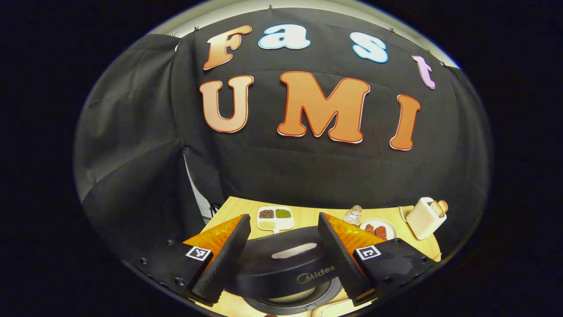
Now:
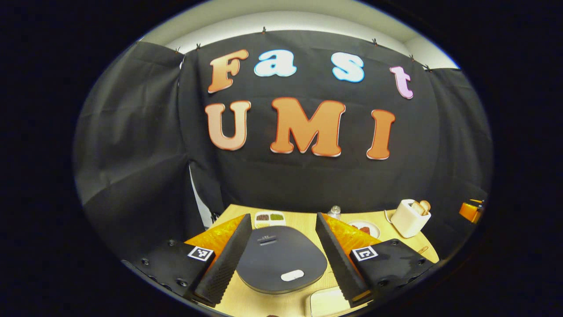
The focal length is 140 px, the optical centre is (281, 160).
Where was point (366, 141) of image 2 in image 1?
[390, 129]
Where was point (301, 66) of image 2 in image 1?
[315, 40]
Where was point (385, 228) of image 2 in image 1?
[401, 228]
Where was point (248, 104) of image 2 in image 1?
[250, 78]
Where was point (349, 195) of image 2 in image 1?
[367, 188]
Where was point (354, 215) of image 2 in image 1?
[370, 213]
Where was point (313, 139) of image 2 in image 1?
[331, 121]
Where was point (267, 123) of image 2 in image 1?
[273, 101]
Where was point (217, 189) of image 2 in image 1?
[215, 178]
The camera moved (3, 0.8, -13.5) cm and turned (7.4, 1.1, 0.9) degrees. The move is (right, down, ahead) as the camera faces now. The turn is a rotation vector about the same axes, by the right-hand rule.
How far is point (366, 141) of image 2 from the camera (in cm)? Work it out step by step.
Match in image 1: (390, 129)
Lens distortion: too large to triangulate
Depth by eye ≈ 64.1 cm
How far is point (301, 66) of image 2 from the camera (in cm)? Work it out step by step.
Match in image 1: (315, 40)
Lens distortion: too large to triangulate
Depth by eye ≈ 58.4 cm
